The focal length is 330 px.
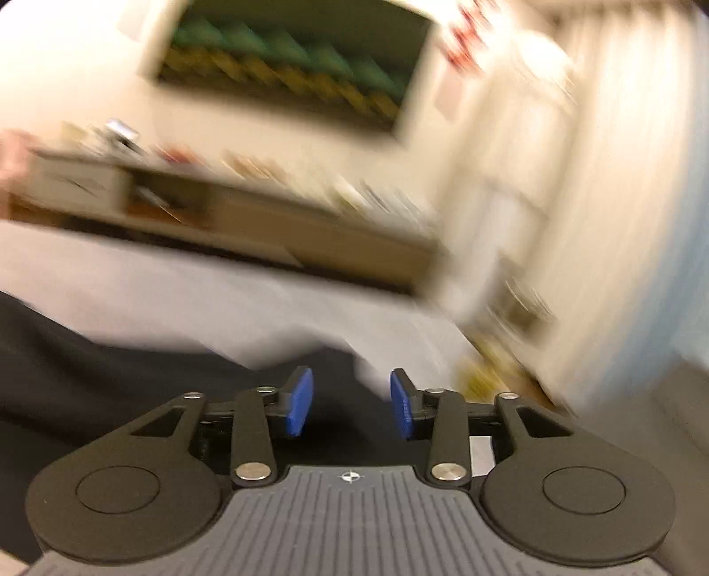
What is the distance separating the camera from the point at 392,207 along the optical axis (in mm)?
1772

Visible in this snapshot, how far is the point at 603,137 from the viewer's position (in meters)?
1.18

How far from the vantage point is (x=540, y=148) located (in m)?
1.38

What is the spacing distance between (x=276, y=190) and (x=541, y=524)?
1.55 m

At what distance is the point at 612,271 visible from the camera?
3.927 ft

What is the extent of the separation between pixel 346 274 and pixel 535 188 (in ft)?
3.60

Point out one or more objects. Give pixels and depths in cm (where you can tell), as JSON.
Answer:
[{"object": "long low sideboard", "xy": [266, 222], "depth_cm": 145.9}, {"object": "garment", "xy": [89, 363]}, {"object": "table", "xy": [200, 301], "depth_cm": 43.0}]

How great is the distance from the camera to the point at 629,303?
110.3 cm

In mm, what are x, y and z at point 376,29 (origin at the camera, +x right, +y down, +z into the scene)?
(128, -1394, 1300)

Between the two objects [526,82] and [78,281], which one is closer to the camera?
[78,281]

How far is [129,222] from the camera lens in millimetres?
1313

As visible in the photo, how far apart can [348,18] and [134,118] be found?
1268 mm

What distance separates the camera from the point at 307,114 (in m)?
1.56

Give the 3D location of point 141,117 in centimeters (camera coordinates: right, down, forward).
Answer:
(-116.5, -99.9, 136.1)

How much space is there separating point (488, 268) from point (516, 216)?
324 millimetres

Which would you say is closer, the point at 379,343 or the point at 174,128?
the point at 379,343

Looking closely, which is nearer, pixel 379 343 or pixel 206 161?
pixel 379 343

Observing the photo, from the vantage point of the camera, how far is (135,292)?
394mm
